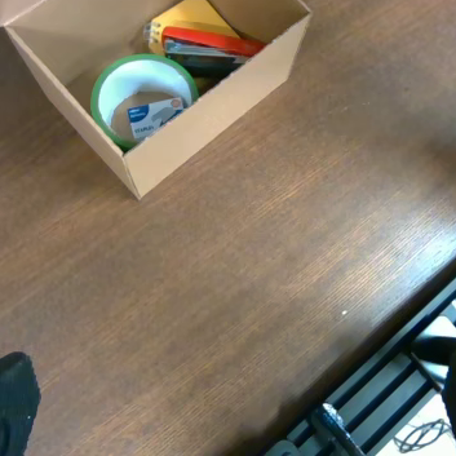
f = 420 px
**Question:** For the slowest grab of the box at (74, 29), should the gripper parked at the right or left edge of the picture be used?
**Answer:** Right

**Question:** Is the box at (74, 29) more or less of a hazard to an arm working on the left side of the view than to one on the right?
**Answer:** More

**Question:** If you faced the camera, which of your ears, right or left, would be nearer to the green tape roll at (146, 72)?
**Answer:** Right

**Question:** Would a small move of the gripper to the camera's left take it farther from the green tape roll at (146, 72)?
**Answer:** No

